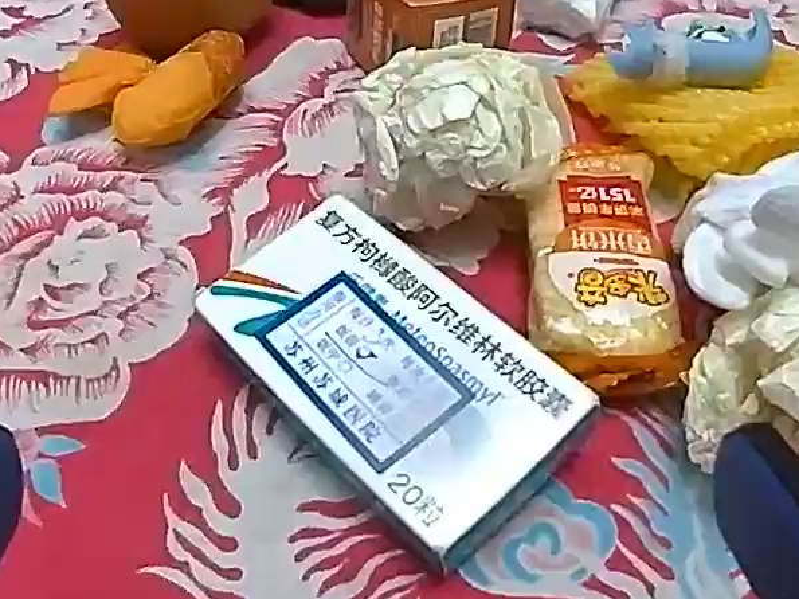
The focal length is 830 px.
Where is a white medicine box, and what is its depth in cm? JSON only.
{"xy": [395, 376], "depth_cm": 18.1}
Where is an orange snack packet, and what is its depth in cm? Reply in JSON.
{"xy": [603, 282], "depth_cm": 20.8}
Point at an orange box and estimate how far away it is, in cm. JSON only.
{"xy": [433, 0], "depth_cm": 27.0}
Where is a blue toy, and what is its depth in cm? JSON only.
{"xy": [708, 47], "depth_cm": 26.6}
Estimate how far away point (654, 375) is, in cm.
19.4
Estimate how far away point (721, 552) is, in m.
0.171
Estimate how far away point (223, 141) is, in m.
0.278
